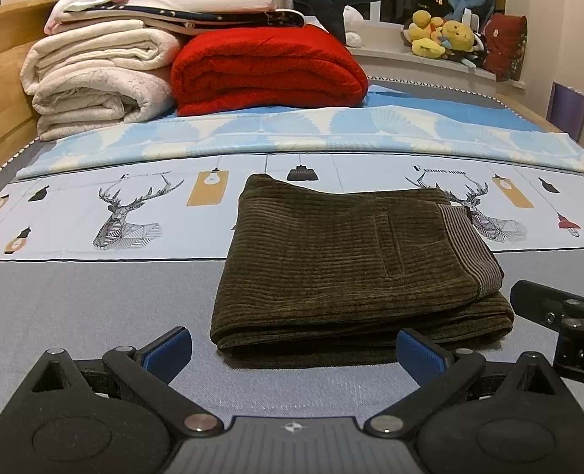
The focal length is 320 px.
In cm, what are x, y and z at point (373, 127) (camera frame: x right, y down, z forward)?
(21.0, -28.6, 77.5)

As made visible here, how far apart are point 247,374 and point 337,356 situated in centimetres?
8.9

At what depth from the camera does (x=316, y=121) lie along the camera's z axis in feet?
2.609

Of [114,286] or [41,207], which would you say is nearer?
[114,286]

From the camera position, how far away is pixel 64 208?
1.714 ft

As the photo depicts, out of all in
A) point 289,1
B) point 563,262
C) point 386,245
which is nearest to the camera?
point 386,245

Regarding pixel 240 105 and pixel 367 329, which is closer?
pixel 367 329

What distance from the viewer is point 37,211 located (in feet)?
1.716

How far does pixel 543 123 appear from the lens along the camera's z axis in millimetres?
957

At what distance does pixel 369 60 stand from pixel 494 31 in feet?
2.471

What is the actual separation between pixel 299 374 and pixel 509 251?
38.2 centimetres

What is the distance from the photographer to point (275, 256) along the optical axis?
0.346m

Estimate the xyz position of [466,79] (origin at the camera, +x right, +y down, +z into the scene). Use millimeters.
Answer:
(841, -780, 1238)

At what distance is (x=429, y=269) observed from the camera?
305 millimetres

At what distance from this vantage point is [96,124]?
0.836 m

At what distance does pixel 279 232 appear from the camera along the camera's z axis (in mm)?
373

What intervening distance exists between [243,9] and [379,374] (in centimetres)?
97.4

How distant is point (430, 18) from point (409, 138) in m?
1.090

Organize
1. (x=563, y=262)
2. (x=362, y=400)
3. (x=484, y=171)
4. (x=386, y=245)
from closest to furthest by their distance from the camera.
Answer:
(x=362, y=400) → (x=386, y=245) → (x=563, y=262) → (x=484, y=171)

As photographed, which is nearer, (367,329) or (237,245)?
(367,329)

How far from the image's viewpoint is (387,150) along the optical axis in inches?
26.67

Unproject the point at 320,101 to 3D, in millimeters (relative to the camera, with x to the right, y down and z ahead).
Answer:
(81, -400, 873)

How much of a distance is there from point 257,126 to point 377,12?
1.768m
